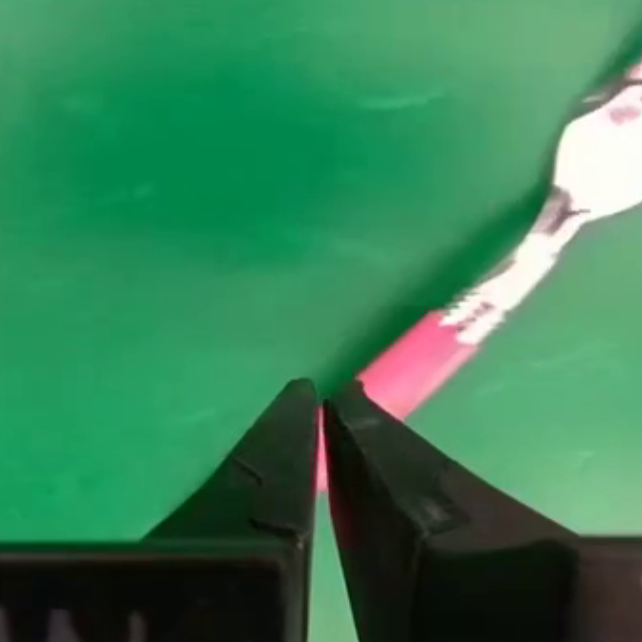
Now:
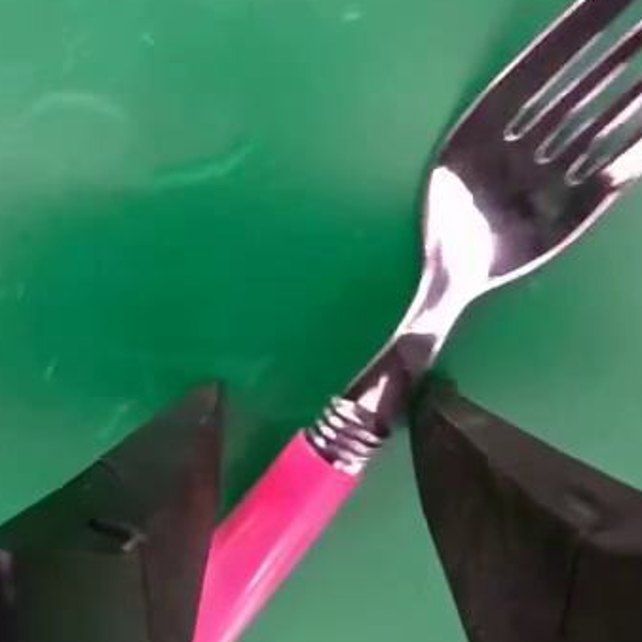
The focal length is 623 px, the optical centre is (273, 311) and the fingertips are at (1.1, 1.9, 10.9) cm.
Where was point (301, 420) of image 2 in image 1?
[431, 305]
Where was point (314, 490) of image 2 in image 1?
[439, 354]
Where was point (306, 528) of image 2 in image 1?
[432, 380]
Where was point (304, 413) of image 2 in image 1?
[435, 300]
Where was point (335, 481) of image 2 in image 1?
[457, 349]
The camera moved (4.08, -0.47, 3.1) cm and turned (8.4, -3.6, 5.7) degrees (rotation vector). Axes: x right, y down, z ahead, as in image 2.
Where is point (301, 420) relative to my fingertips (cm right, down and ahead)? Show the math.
Same point in image 1: (431, 305)
Lens distortion: small
With the camera's turn undone = (431, 305) rotated by (-8.4, 3.6, -5.7) degrees = (478, 379)
Disparity in x = 478 − 301 = 177 px
Pixels from centre = 478 − 273 = 205 px
Depth = (focal length × move right − pixels from centre × move ahead) / disparity = (623 × 4.08 − 205 × 3.1) / 177 = (2541.84 − 635.5) / 177 = 1906.34 / 177 = 10.8 cm
Right of the camera = (x − centre x) × depth / focal length = (301 − 273) × 10.8 / 623 = 0.5 cm
Down from the camera = (y − centre y) × depth / focal length = (420 − 311) × 10.8 / 623 = 1.9 cm
From the fingertips = (right, down, depth) − fingertips = (0.5, 1.9, 10.8) − (1.1, 1.9, 10.9) = (-0.6, 0.0, -0.1) cm
Between the fingers? yes
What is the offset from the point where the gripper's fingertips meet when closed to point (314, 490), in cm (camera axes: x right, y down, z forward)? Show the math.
Same point in image 1: (439, 354)
Lens distortion: small
With the camera's turn undone = (439, 354) rotated by (-8.4, 3.6, -5.7) degrees = (494, 429)
Disparity in x = 494 − 314 = 180 px
Pixels from centre = 494 − 273 = 221 px
Depth = (focal length × move right − pixels from centre × move ahead) / disparity = (623 × 4.08 − 221 × 3.1) / 180 = (2541.84 − 685.1) / 180 = 1856.74 / 180 = 10.3 cm
Right of the camera = (x − centre x) × depth / focal length = (314 − 273) × 10.3 / 623 = 0.7 cm
Down from the camera = (y − centre y) × depth / focal length = (490 − 311) × 10.3 / 623 = 3.0 cm
From the fingertips = (right, down, depth) − fingertips = (0.7, 3.0, 10.3) − (1.1, 1.9, 10.9) = (-0.4, 1.1, -0.6) cm
Between the fingers? yes
